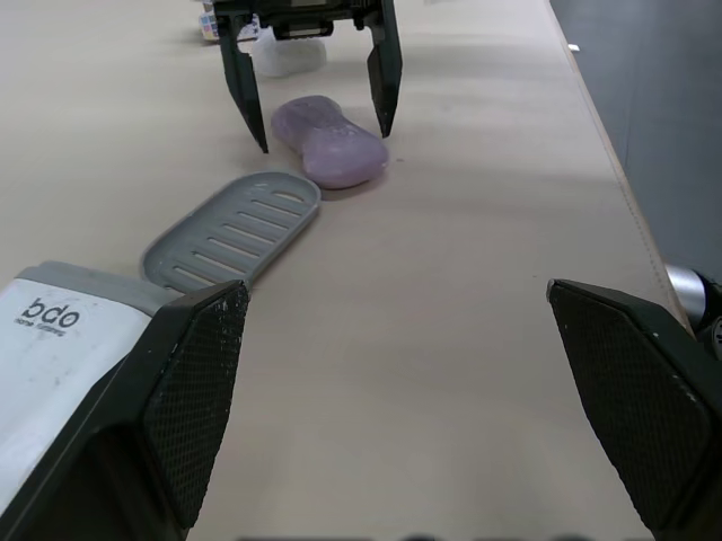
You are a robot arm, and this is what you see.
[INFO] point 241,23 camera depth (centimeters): 23.7
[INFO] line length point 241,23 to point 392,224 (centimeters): 14.1
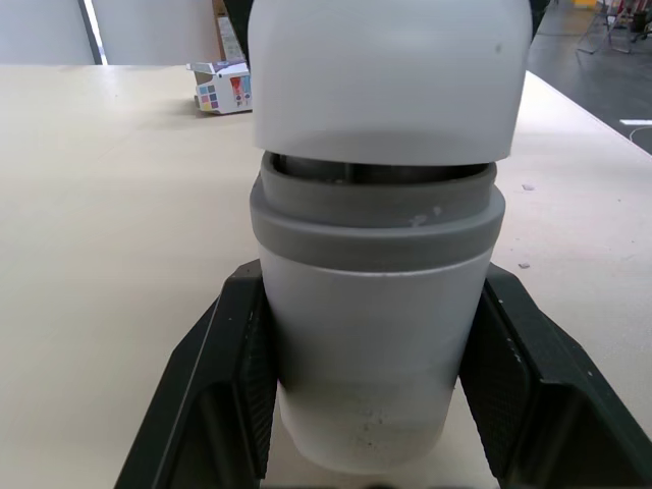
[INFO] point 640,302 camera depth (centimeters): 14.6
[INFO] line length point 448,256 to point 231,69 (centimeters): 36.4
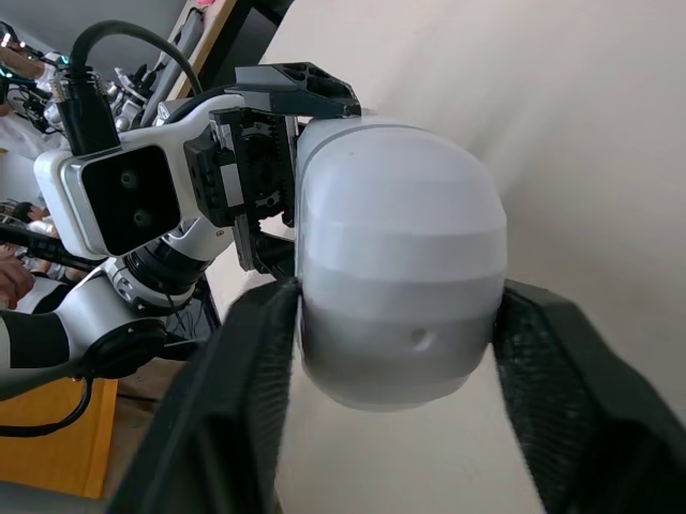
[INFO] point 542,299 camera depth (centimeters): 8.1
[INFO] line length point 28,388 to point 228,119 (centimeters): 24.6
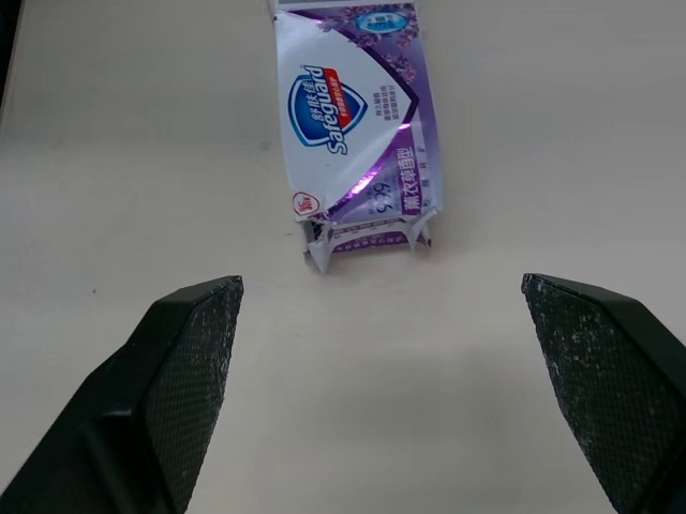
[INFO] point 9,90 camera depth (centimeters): 19.5
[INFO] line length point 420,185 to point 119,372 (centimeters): 11.3
